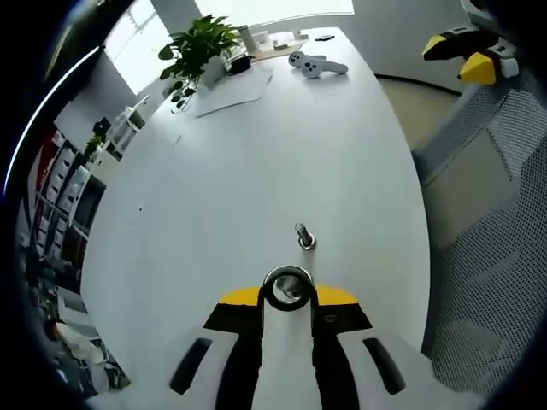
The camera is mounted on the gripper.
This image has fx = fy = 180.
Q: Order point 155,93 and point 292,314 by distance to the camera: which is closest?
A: point 292,314
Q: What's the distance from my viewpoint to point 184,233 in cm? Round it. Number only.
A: 28
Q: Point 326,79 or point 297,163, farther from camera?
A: point 326,79
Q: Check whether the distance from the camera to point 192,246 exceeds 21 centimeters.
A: Yes
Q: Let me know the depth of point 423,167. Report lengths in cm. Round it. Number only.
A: 23
